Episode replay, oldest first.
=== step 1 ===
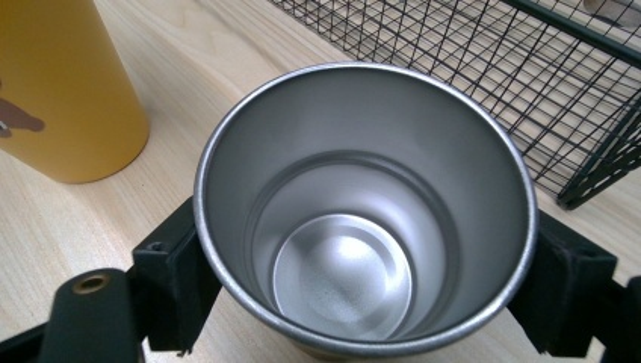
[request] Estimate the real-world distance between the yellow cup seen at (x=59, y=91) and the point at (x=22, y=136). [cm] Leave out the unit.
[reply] 2.7
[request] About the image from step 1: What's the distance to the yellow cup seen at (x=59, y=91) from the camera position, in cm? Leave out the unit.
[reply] 12.6
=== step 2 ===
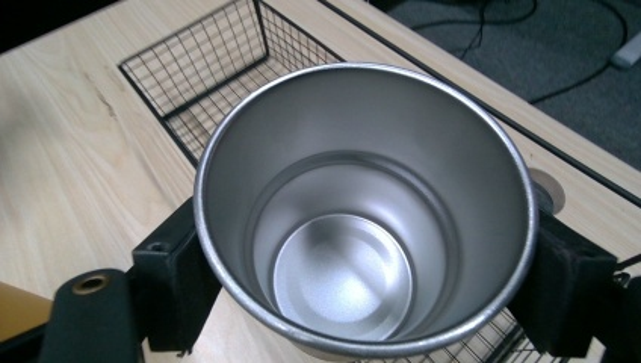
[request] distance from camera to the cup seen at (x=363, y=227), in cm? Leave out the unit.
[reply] 12.6
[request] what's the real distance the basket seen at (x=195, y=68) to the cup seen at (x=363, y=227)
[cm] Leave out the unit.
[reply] 34.4
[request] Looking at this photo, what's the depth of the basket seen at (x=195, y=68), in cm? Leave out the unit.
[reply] 38.8
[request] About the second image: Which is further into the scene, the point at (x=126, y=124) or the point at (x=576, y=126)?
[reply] point at (x=576, y=126)
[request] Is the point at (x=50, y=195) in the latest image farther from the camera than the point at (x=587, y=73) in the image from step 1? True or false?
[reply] true
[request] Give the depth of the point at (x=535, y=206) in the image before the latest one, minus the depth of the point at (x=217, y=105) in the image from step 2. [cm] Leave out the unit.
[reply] -29.0
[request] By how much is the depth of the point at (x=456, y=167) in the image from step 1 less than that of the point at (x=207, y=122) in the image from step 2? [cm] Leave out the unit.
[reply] 25.7
